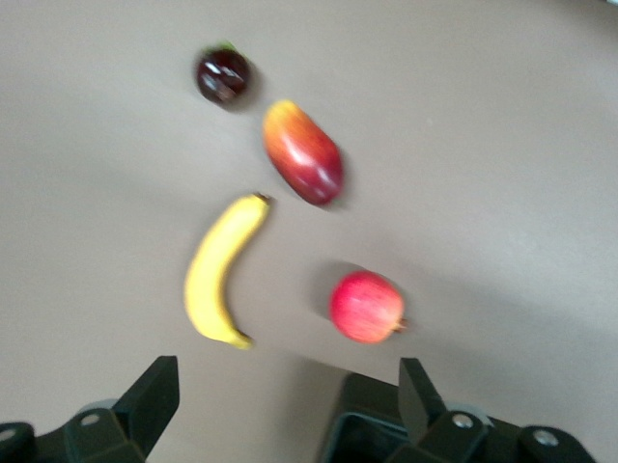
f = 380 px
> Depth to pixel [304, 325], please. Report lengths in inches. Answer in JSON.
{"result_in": 18.3}
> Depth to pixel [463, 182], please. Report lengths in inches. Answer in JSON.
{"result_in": 16.9}
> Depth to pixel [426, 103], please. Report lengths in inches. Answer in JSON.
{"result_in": 16.6}
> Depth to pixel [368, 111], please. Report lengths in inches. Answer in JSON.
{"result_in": 16.9}
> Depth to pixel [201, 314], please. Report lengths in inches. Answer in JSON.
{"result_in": 17.3}
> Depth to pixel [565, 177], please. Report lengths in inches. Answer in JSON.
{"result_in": 16.4}
